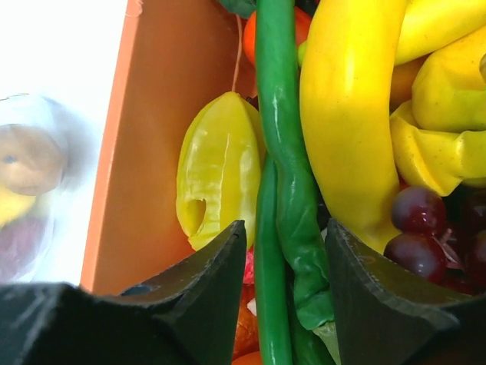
> If the yellow starfruit is tapped gently on its left side as the camera sees it, so it shifts a bit, are the banana and the yellow starfruit further apart or closer together afterwards?
Closer together.
> If the banana were in the middle of the frame, which direction, right or left, would the camera turn to put the yellow starfruit there instead?
Left.
